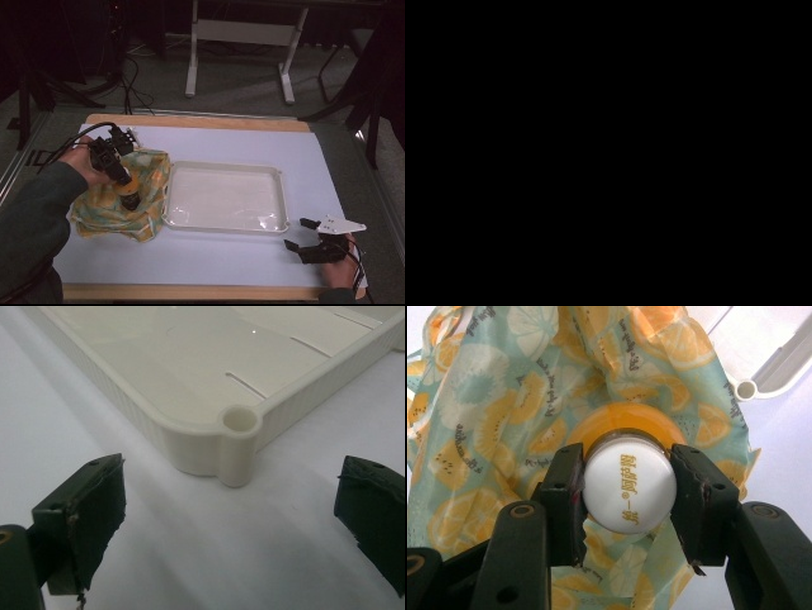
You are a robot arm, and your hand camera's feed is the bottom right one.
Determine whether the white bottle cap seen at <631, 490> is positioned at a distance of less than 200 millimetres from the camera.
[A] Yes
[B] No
A
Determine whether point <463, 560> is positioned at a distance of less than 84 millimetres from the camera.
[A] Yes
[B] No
A
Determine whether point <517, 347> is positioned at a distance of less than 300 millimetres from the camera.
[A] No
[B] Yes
B
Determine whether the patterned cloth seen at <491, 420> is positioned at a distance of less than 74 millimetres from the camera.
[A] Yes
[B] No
B
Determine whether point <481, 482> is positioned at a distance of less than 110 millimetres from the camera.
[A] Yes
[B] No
B
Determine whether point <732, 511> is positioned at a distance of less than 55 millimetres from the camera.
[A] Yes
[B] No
B
